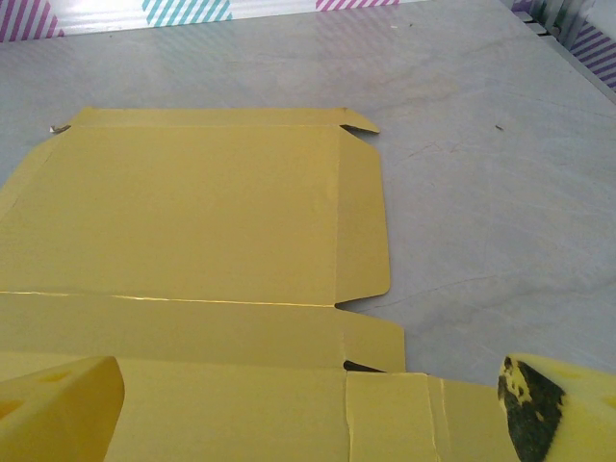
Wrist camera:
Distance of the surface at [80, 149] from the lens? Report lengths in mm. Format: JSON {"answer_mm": 266}
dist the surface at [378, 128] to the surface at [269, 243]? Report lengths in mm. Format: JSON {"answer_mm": 121}
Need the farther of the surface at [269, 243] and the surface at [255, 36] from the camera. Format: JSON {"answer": "surface at [255, 36]"}
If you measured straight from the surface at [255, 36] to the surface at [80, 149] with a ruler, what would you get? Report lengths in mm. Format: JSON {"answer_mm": 200}
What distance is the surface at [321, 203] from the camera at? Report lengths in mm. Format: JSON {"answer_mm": 220}
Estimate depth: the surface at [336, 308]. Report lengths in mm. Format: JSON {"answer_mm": 178}
